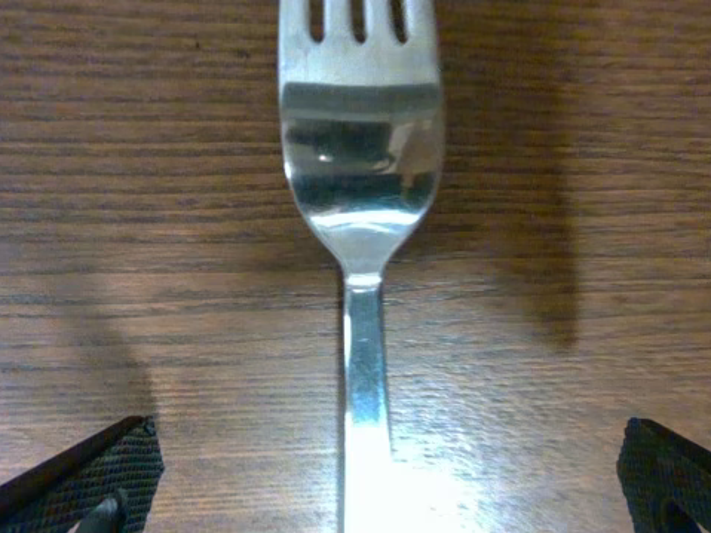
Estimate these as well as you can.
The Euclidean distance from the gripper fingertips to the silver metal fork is 7 cm.
